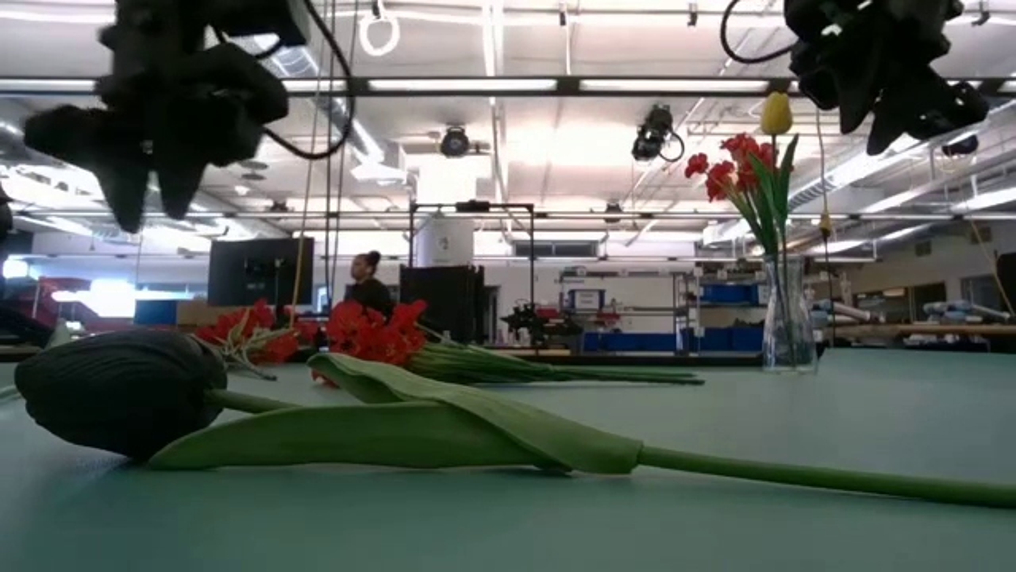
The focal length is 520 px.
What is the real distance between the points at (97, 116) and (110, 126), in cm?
0.9
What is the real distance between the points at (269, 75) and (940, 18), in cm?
52.1
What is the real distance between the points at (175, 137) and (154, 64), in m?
0.058
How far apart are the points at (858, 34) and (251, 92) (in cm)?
45.4
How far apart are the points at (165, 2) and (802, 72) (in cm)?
54.0
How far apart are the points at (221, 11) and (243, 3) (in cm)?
1.8
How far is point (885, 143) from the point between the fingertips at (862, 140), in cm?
1.7
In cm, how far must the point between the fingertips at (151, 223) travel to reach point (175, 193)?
3.1
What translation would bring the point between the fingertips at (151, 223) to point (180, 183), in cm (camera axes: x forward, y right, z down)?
-0.6, 2.4, -2.6
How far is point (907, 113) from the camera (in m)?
0.413
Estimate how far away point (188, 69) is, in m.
0.331
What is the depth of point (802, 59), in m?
0.484
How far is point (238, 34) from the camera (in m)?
0.405
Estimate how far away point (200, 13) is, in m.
0.399
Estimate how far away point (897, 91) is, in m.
0.444
